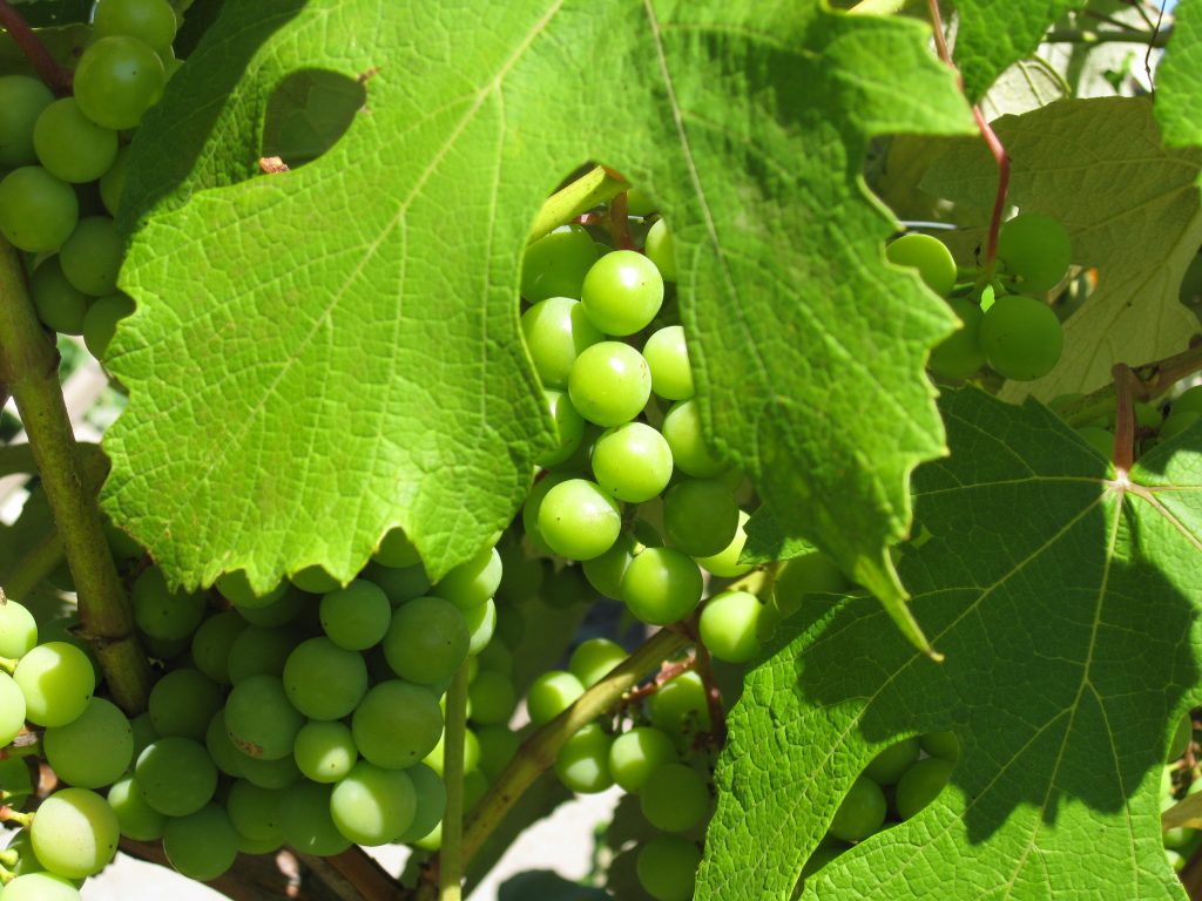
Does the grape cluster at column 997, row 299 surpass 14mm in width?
yes
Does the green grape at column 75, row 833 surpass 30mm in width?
no
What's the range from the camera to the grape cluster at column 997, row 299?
35.5cm
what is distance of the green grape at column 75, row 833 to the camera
33.7cm
